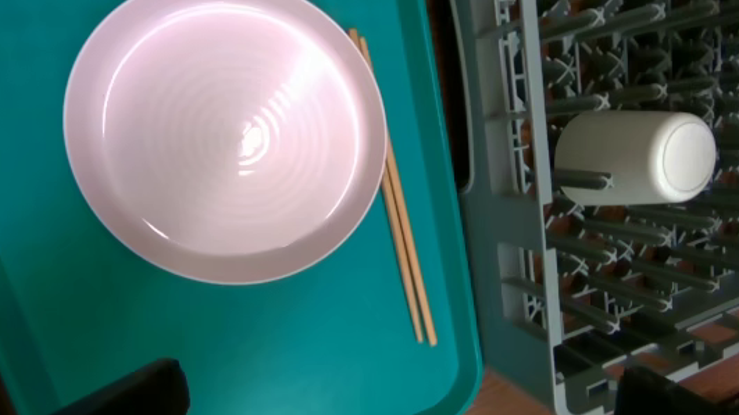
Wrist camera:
- State whether the white plate at (227, 120) appears left or right of the gripper. Tell me briefly.
- Looks like left.
- If I'm looking through this camera, how far away is the wooden chopstick at (396, 207)? Tell me briefly.
- Looks like 33.9 centimeters.
- Tell me the along-axis distance from the gripper's tips to the white plate at (227, 120). Tell me briefly.
- Still 21.6 centimeters.
- Are you pointing at the wooden chopstick at (396, 207) closely enough that the miss is under 3 centimeters? True or false?
- False.
